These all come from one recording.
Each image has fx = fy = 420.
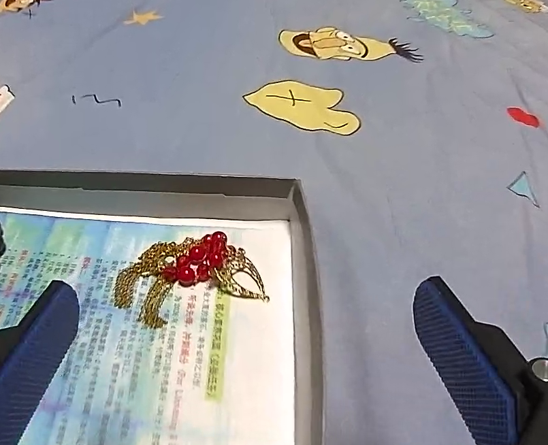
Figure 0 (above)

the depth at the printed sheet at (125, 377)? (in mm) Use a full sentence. Seen from the camera, the printed sheet at (125, 377) lies at a depth of 189 mm.
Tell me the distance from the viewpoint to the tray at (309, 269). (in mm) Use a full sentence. The tray at (309, 269) sits 205 mm from the camera.
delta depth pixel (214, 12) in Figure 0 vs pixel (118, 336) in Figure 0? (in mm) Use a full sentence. Pixel (214, 12) in Figure 0 sits deeper in the scene than pixel (118, 336) in Figure 0, by 273 mm.
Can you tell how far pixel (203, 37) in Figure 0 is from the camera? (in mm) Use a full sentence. Relative to the camera, pixel (203, 37) in Figure 0 sits at a depth of 430 mm.
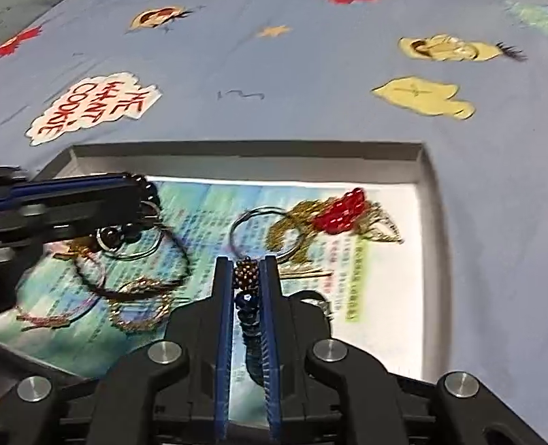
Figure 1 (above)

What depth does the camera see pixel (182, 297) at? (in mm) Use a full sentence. The z-distance from the camera to pixel (182, 297) is 243 mm.
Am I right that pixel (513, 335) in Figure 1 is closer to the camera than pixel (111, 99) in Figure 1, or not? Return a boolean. True
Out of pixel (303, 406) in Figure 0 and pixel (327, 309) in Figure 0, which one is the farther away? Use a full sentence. As for pixel (303, 406) in Figure 0 and pixel (327, 309) in Figure 0, the farther away is pixel (327, 309) in Figure 0.
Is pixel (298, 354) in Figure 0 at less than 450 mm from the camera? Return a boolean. True
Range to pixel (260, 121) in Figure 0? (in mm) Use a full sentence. The depth of pixel (260, 121) in Figure 0 is 330 mm.
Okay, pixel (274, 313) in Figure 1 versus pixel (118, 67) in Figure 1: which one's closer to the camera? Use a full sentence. Comparing how far pixel (274, 313) in Figure 1 and pixel (118, 67) in Figure 1 are from the camera, the nearer is pixel (274, 313) in Figure 1.
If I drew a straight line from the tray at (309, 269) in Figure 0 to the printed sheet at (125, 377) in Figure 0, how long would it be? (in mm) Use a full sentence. The 3D distance between the tray at (309, 269) in Figure 0 and the printed sheet at (125, 377) in Figure 0 comes to 106 mm.
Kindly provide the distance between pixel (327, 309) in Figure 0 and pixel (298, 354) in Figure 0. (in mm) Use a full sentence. In the real scene, pixel (327, 309) in Figure 0 and pixel (298, 354) in Figure 0 are separated by 33 mm, point to point.
